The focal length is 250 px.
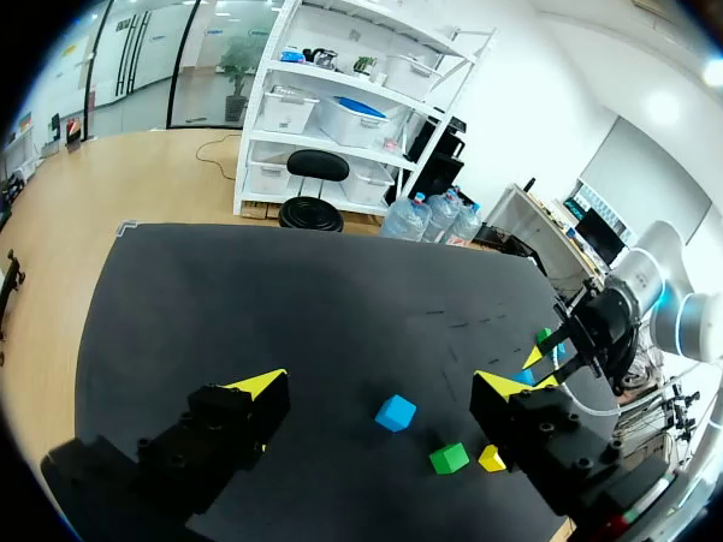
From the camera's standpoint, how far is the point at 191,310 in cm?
26.0

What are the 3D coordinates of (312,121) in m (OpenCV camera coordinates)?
(-0.346, -1.003, 1.472)

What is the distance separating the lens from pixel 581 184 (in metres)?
2.307

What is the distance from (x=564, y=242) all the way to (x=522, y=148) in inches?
42.73

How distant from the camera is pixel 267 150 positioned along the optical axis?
1.492 meters

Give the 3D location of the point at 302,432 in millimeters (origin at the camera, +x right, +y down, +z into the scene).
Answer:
(-64, 164, 218)

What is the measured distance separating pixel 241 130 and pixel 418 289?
10.255ft

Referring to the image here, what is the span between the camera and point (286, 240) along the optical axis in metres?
0.404

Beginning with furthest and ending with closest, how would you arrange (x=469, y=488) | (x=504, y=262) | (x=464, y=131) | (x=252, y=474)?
(x=464, y=131) → (x=504, y=262) → (x=469, y=488) → (x=252, y=474)

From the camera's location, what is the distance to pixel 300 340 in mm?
294

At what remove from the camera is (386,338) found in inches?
13.47

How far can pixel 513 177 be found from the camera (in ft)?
7.690

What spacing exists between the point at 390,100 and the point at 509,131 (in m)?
1.287

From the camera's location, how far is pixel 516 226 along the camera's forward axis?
9.801 ft

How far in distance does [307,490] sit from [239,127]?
3.403 metres

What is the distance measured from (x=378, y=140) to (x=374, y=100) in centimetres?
32.3

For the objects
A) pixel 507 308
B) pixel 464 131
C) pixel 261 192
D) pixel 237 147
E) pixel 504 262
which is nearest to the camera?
pixel 507 308

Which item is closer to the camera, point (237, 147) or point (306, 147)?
point (306, 147)

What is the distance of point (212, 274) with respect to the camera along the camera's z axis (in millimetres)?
306

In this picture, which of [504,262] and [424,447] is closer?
[424,447]

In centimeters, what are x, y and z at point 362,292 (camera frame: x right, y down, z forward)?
(0.2, 3.3, 38.6)

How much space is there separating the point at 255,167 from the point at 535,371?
62.19 inches
